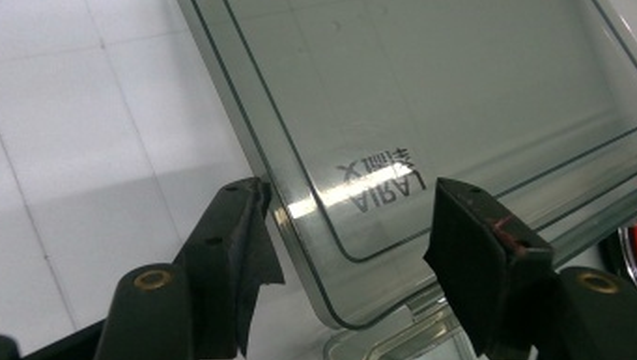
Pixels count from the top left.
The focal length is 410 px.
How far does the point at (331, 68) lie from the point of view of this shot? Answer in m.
0.139
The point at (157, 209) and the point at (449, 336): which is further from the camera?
point at (449, 336)
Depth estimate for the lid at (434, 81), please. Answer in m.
0.154
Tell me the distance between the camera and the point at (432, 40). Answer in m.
0.159
